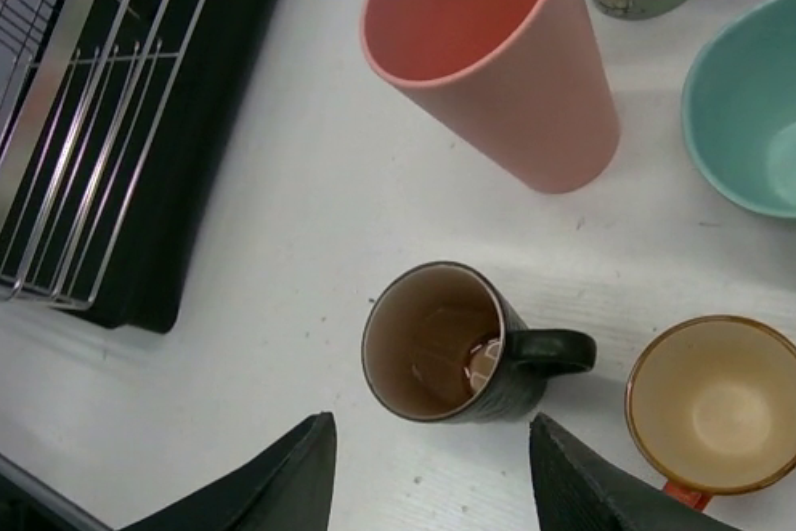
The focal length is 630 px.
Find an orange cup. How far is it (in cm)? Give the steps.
Pixel: (477, 29)
Opposite edges: (369, 64), (602, 64)
Apparent span = 602 − 369 = 233 px
Actual span ≈ 10.0 cm
Distance from the camera = focal length × actual span / apparent span = 630 × 10.0 / 233 = 27.0 cm
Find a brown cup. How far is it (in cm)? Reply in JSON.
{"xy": [722, 395], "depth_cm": 26.5}
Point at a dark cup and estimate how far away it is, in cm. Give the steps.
Pixel: (448, 353)
Opposite edges: (375, 307), (536, 400)
Apparent span = √((536 − 375)² + (400 − 307)²) = 186 px
Actual span ≈ 8.8 cm
Distance from the camera = focal length × actual span / apparent span = 630 × 8.8 / 186 = 29.8 cm
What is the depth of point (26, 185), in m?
0.536
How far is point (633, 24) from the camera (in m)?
0.338
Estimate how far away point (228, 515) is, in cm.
8.4
